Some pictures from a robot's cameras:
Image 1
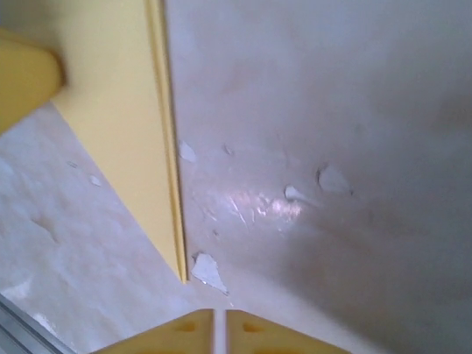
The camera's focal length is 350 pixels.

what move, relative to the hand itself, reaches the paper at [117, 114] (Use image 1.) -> Left 0.038 metres / up 0.045 metres / forward 0.059 metres.
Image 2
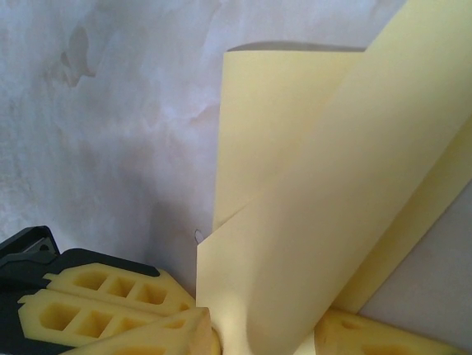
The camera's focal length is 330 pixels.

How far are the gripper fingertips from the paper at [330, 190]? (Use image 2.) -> ~0.045 metres.
